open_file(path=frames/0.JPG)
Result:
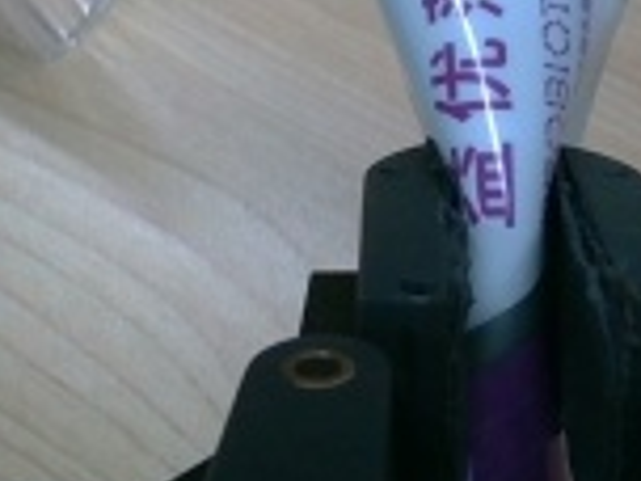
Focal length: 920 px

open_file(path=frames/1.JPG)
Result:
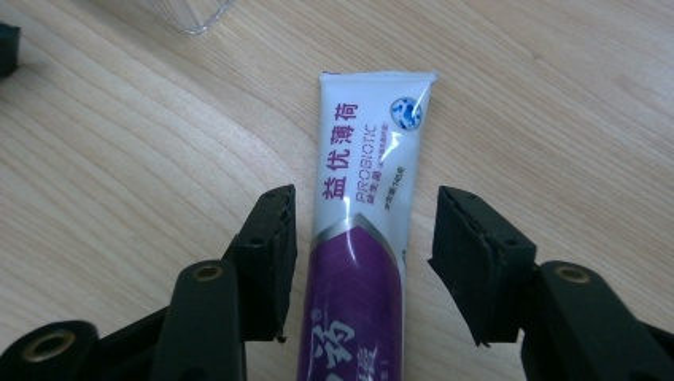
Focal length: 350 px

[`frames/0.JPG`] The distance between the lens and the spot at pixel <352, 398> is 0.07 m.
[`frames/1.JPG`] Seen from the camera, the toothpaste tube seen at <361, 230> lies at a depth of 0.11 m.
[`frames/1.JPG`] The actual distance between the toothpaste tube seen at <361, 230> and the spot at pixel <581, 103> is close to 0.11 m.
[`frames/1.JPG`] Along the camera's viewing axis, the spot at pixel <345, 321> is 0.10 m out.
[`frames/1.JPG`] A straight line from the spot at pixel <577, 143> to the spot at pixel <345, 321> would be 0.12 m long.
